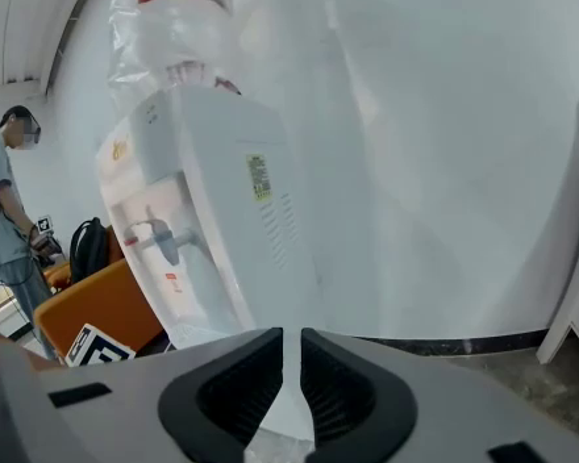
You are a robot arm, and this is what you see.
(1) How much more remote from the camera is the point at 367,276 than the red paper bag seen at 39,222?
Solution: I can't tell, because I don't see any red paper bag.
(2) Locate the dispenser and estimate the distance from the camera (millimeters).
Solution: 213,232, 224 millimeters
